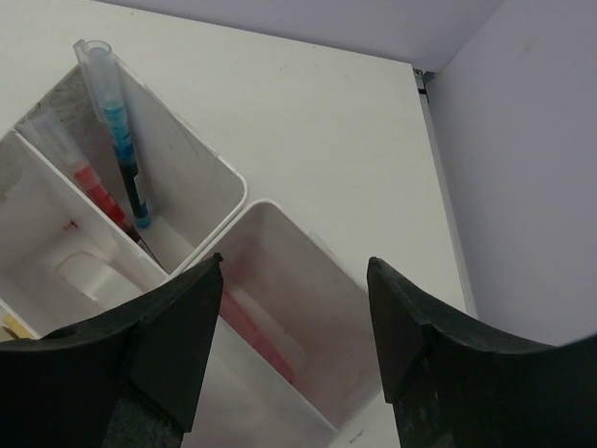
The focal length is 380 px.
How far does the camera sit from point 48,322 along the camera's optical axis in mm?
232

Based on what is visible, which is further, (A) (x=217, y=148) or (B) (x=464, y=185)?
(B) (x=464, y=185)

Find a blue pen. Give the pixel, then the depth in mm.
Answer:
[123, 144], 200 mm

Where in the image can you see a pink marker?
[256, 329]

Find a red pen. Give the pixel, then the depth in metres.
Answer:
(93, 189), 0.186 metres

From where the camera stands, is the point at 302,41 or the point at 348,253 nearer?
the point at 348,253

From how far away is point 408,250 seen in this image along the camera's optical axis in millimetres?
342

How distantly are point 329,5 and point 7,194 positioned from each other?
0.309 meters

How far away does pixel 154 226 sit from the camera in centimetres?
27.6

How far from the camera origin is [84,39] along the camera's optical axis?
315 mm

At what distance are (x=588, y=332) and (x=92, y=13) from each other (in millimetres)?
479

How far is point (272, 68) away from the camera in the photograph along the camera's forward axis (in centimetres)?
36.7

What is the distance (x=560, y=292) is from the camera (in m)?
0.299

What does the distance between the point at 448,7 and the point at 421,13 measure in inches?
1.03

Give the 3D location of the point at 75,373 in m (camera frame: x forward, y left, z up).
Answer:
(0.059, 0.034, -0.023)

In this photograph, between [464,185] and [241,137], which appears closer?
[241,137]

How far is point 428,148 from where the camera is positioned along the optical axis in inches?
15.53

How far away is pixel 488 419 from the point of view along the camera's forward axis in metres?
0.055

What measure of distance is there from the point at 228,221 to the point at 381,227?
8.20 inches

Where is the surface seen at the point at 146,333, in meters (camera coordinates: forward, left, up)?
(0.083, 0.033, -0.024)
